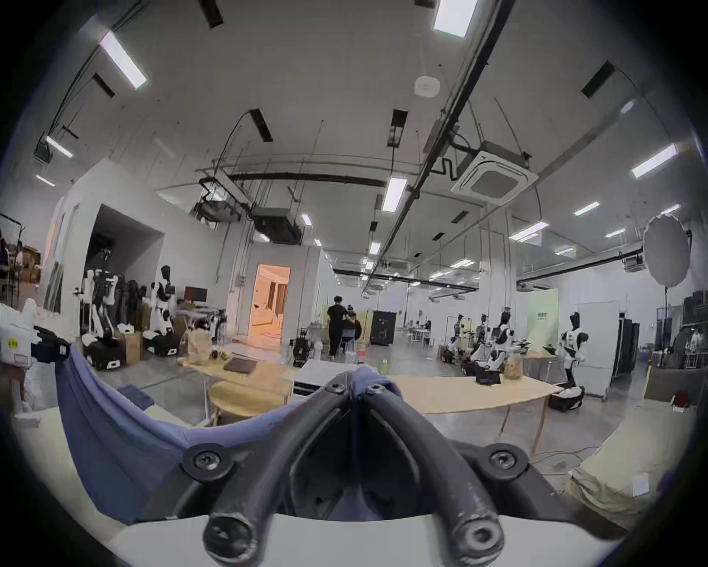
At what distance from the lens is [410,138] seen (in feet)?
12.999

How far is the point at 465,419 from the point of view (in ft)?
7.143

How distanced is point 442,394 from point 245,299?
19.879 ft

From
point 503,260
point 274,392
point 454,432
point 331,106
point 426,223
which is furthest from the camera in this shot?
point 426,223

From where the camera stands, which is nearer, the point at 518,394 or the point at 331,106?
the point at 518,394

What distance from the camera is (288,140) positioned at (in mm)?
4317

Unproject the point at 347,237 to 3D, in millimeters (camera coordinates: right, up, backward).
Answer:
(-310, 2034, -9147)

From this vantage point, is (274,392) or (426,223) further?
(426,223)

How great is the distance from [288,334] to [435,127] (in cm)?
654.8

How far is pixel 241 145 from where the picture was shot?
441.1 cm

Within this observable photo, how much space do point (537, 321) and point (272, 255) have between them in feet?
23.964

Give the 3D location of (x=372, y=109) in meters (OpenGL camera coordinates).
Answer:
(0.369, 3.550, -3.312)

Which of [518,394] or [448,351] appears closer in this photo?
[518,394]

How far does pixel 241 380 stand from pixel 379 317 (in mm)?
6732

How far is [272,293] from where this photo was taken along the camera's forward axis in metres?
6.382

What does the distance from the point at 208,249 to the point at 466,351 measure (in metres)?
7.837

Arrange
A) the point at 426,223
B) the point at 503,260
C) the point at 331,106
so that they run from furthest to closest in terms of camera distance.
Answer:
the point at 426,223 → the point at 503,260 → the point at 331,106

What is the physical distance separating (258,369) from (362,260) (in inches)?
287.97

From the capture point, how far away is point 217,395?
1352mm

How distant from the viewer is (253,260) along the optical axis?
238.38 inches

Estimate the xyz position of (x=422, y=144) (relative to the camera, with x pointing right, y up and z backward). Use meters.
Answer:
(1.607, 3.269, -4.074)

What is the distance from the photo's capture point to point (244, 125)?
12.209 ft

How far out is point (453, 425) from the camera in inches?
81.59
